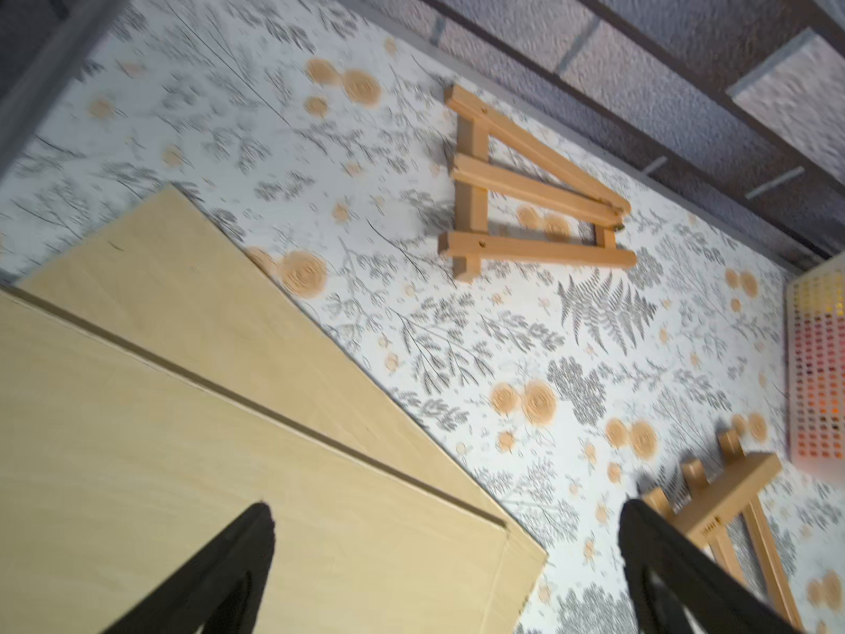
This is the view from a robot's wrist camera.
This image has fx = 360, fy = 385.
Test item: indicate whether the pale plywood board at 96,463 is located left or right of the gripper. It's left for the pale plywood board at 96,463.
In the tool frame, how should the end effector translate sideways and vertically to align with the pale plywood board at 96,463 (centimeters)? Go 22.7 centimeters to the left and 9.9 centimeters down.
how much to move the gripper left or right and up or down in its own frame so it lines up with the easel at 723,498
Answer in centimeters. The alignment correction needed for the easel at 723,498 in the gripper's frame is 30.1 centimeters to the right and 24.8 centimeters down.
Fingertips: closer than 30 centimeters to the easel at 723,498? no
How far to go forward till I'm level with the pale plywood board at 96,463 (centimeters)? I'd say 10.5 centimeters.
